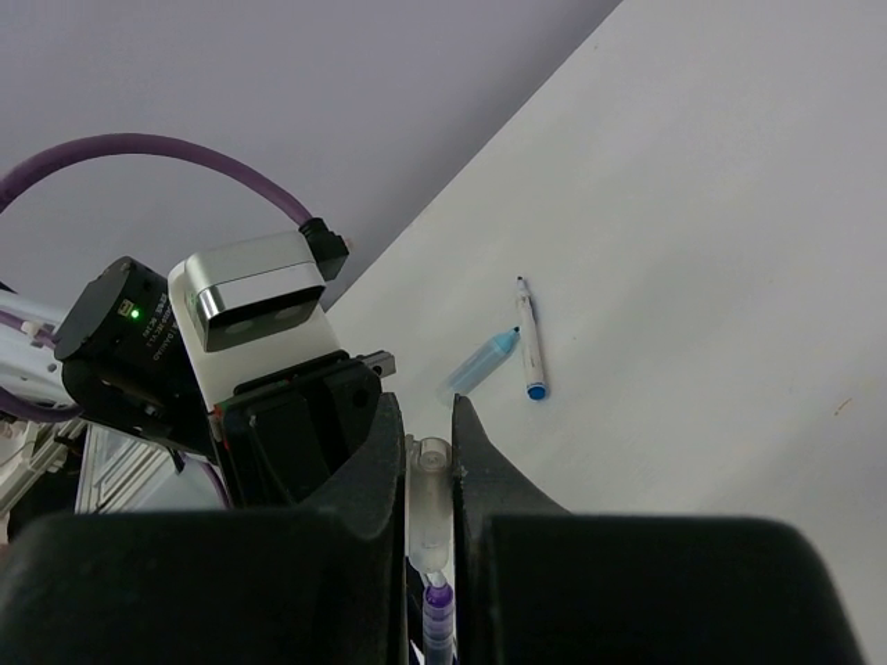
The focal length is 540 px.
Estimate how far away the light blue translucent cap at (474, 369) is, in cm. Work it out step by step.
Real span ≈ 9.9 cm
Endpoints: (441, 399), (517, 331)
Apparent span = √((517 − 441)² + (399 − 331)²) = 102 px
Depth = focal length × real span / apparent span = 540 × 9.9 / 102 = 52.4 cm
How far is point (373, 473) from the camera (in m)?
0.09
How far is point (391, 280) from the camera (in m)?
0.70
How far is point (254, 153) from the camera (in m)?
0.67
